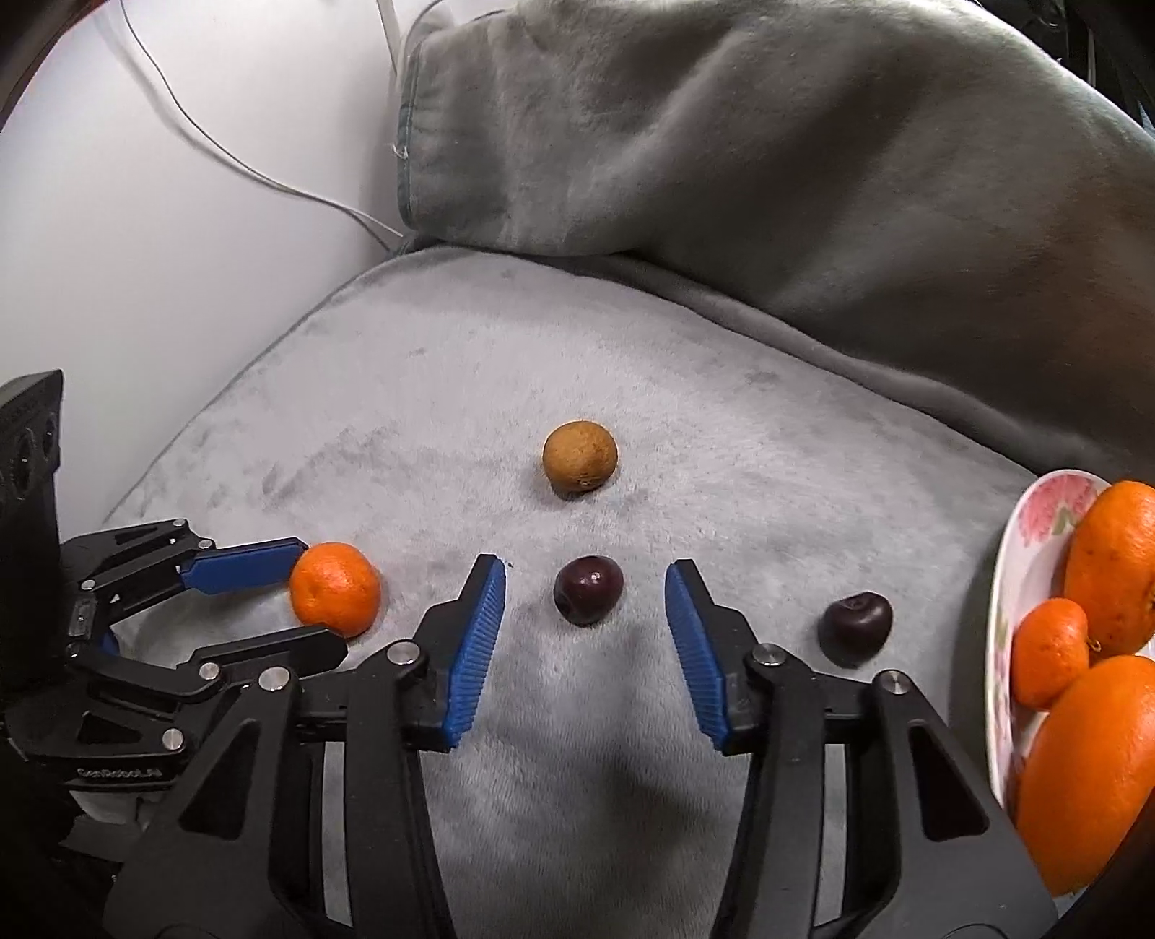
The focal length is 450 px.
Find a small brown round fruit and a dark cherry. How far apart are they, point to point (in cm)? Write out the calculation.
Small brown round fruit: at (579, 458), depth ~ 16.1 cm
Dark cherry: at (587, 588), depth ~ 13.2 cm
Offset in the image plane ~ 4.0 cm
Depth offset = 16.1 - 13.2 = 2.9 cm
Total distance = sqrt(offset in the image plane**2 + depth offset**2) = sqrt(4.0**2 + 2.9**2) = 4.9 cm
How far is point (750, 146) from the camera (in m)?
0.15
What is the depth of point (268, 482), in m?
0.20
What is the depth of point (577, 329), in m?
0.24
